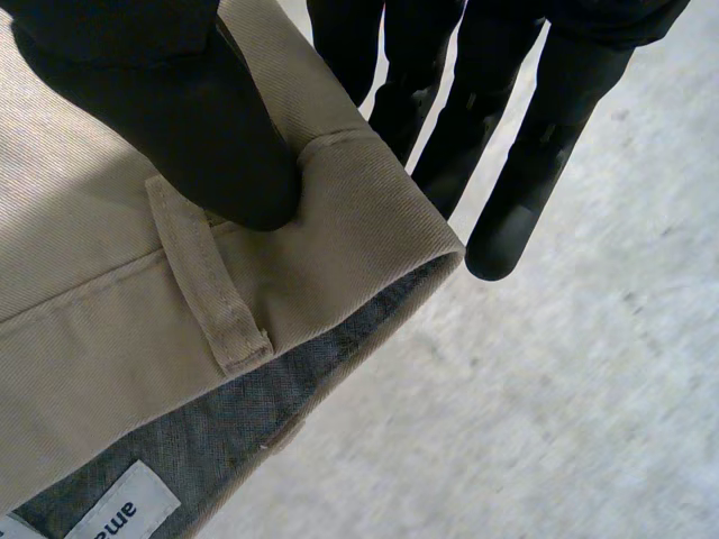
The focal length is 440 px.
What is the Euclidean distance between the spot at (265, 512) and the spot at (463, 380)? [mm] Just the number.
341
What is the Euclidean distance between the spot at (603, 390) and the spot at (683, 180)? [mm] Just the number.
378
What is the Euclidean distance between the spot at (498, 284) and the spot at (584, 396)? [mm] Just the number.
206
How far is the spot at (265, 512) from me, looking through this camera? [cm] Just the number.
62.2
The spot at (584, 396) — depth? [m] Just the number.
0.650
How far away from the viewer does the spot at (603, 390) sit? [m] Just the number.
0.652
